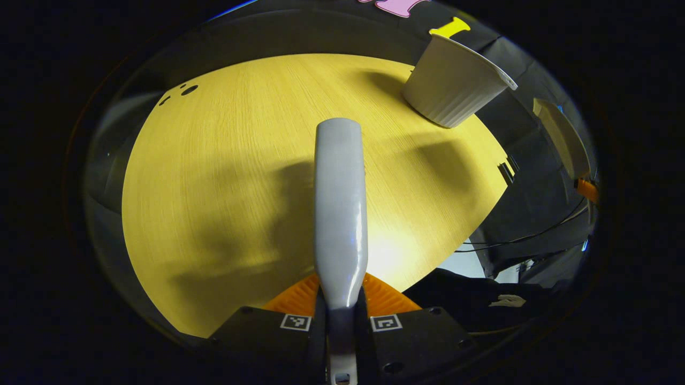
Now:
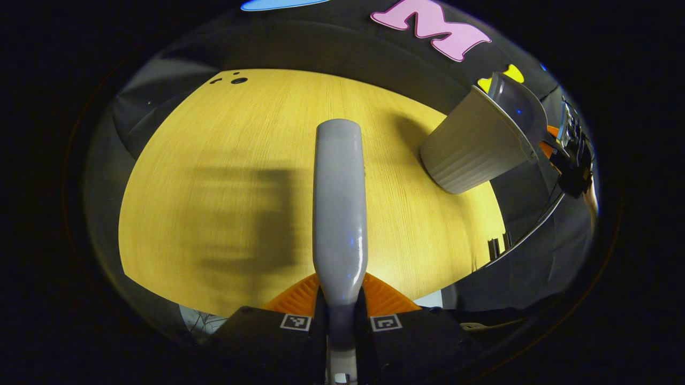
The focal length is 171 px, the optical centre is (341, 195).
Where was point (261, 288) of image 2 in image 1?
hidden
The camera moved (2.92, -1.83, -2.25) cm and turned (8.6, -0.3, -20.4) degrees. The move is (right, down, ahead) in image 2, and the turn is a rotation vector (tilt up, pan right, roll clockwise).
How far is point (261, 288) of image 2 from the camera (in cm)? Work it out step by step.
Same point in image 1: hidden, so can't triangulate
Estimated depth: about 16.5 cm
